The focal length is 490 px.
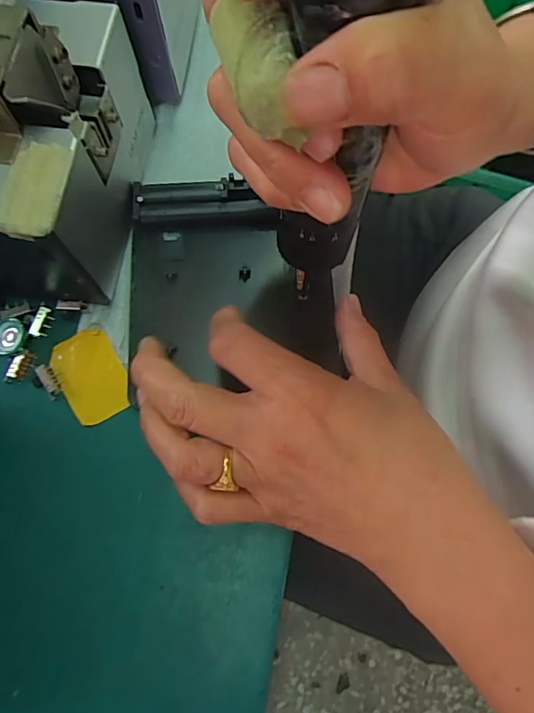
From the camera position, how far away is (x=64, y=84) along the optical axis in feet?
0.701

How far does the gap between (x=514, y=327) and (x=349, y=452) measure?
13.0cm

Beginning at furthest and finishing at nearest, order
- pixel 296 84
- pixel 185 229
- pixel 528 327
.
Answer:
pixel 185 229, pixel 528 327, pixel 296 84

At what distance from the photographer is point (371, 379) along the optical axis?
22.3 cm

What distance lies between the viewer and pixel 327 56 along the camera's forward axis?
0.119m

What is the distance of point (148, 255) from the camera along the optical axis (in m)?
0.273

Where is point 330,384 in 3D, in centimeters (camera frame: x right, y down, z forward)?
(2.6, 1.2, 20.3)

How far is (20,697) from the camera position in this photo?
21.7cm

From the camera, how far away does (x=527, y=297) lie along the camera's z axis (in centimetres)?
25.1

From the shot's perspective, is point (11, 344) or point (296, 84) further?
point (11, 344)

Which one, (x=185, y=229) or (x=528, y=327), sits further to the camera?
(x=185, y=229)

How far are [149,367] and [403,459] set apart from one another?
0.116 m

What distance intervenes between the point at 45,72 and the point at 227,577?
0.239 meters

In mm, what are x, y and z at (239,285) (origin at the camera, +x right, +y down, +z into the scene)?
(-16, -40, 276)

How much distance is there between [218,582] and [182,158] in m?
0.238

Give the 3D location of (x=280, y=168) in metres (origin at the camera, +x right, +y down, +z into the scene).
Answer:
(0.004, -0.059, 0.153)

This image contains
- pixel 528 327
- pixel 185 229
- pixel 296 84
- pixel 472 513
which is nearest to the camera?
pixel 296 84

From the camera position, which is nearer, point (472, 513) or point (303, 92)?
point (303, 92)

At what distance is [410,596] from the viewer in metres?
0.195

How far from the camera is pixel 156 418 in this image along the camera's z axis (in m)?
0.217

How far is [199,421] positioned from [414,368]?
0.636 feet

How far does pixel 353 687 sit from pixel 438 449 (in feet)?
2.800

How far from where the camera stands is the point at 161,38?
0.869ft
